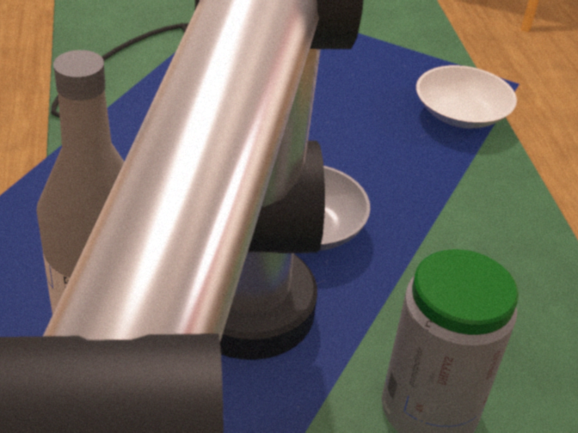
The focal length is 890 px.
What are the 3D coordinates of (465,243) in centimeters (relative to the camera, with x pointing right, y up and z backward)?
(17.4, -2.7, -88.8)

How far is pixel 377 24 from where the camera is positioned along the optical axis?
3.928 ft

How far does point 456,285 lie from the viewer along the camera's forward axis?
0.633 m

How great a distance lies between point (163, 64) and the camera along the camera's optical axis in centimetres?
108.9

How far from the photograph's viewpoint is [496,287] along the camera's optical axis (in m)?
0.635

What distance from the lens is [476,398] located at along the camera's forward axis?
0.669 meters

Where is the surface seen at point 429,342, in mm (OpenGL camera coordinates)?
(99, -88, -631)

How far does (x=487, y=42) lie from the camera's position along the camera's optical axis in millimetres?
2565

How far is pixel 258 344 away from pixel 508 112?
0.444 meters

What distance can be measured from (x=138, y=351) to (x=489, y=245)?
623 mm

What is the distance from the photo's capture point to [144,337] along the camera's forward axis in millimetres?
332

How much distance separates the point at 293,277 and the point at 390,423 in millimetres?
154

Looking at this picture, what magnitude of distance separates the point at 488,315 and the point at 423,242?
0.898ft

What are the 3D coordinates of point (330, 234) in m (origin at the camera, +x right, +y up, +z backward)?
(0.041, -0.017, -0.878)

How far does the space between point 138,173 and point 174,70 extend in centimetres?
8.0

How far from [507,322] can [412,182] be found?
1.128 feet

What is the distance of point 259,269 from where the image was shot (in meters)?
0.717

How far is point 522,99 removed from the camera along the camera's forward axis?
7.744 ft
